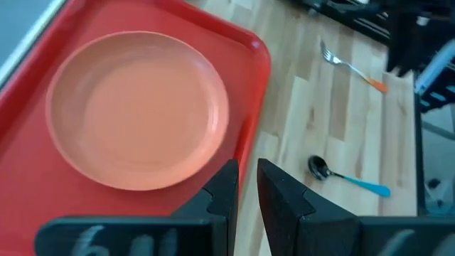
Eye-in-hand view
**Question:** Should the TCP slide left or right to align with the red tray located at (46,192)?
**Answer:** left

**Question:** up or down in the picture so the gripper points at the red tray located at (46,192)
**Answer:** down

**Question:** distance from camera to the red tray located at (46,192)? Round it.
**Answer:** 12 inches

